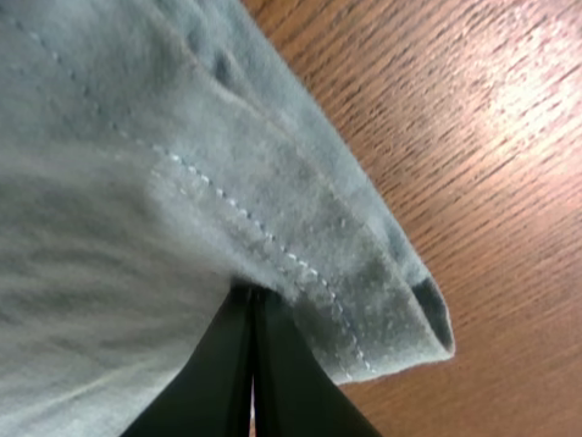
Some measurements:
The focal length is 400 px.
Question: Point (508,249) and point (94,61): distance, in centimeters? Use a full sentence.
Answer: The estimated distance from point (94,61) to point (508,249) is 9.9 cm.

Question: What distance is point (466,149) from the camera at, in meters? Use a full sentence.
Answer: From the viewpoint of this photo, point (466,149) is 0.085 m away.

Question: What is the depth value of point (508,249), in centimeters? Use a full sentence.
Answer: Relative to the camera, point (508,249) sits at a depth of 10.1 cm.

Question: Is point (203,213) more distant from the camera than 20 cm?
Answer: No.

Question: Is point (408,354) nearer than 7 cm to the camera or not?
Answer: No.

